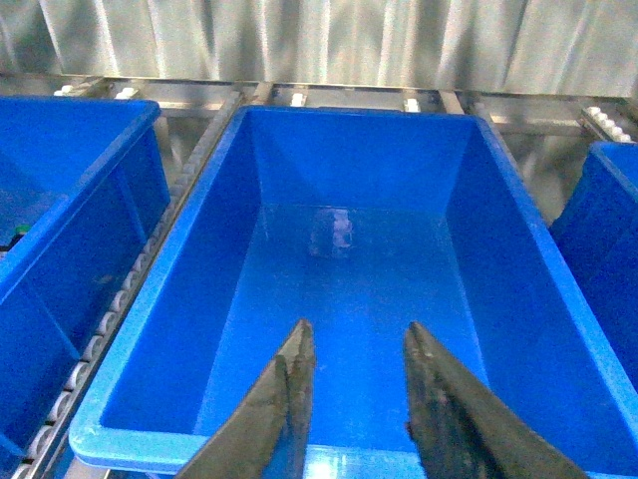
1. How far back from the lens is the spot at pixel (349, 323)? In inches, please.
20.0 inches
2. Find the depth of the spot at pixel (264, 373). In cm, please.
7.7 centimeters
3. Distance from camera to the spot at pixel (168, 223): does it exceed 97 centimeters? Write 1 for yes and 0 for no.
0
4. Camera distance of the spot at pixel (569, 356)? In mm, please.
297 millimeters
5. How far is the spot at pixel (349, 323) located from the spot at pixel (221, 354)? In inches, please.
6.3 inches
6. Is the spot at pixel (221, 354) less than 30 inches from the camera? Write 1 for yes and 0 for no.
1
